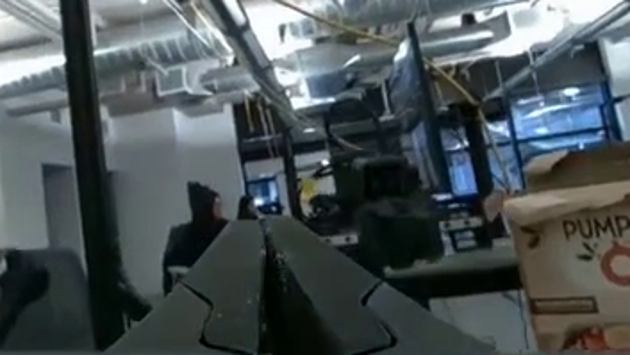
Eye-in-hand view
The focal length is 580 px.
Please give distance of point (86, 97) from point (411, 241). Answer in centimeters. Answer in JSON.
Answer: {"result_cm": 48.9}
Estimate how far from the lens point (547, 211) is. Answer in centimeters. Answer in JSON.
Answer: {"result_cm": 62.8}
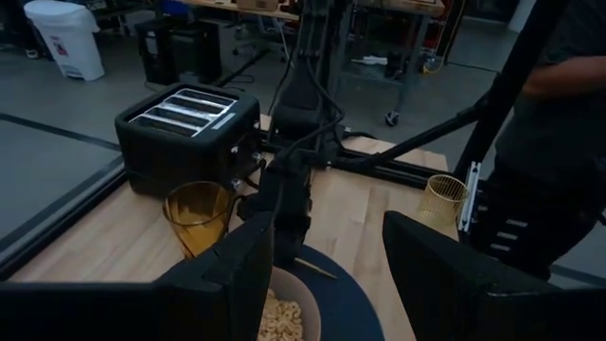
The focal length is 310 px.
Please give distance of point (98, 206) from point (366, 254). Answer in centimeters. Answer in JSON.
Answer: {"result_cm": 54.3}
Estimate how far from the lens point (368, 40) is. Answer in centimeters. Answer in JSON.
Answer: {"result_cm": 321.6}
